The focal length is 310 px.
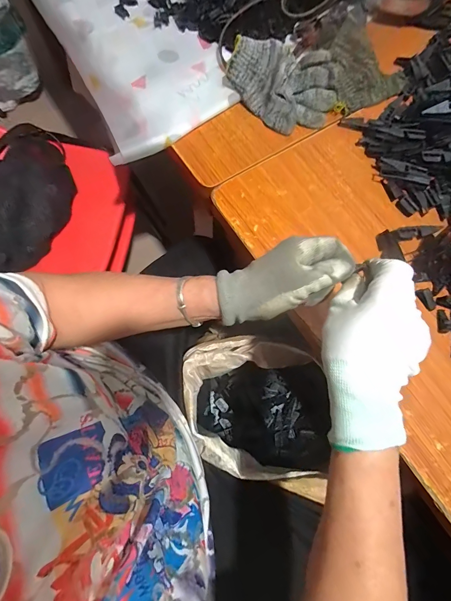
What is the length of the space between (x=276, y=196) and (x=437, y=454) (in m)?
0.374

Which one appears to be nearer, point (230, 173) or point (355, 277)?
point (355, 277)

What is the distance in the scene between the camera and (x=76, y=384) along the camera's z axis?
26.2cm

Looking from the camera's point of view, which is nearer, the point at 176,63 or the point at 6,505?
the point at 6,505

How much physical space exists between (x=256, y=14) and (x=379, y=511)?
0.666 meters

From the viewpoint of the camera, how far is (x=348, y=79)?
0.474m

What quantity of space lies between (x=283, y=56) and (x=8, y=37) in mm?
896

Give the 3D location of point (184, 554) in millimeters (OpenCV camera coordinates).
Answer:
(-36, 224, 273)

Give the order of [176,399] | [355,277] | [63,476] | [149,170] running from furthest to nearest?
1. [149,170]
2. [176,399]
3. [355,277]
4. [63,476]

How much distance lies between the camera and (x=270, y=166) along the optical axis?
44.8cm

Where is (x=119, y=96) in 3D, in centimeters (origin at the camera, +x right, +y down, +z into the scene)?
(-16.6, -31.9, 48.5)

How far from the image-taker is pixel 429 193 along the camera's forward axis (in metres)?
0.438

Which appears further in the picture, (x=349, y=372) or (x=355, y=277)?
(x=355, y=277)

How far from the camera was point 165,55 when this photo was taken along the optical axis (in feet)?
1.625

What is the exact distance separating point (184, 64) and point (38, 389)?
0.513 meters

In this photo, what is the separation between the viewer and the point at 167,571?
10.07 inches

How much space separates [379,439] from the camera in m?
0.229

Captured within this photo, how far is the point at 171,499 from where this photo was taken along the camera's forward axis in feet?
1.058

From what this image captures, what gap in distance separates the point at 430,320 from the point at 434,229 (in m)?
0.133

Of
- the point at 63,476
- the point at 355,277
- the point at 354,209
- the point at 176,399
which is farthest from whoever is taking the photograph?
the point at 176,399

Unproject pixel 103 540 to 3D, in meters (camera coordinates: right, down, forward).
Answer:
(-0.082, 0.162, 0.209)

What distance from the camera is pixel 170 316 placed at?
0.322 metres

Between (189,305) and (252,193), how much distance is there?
0.701 feet
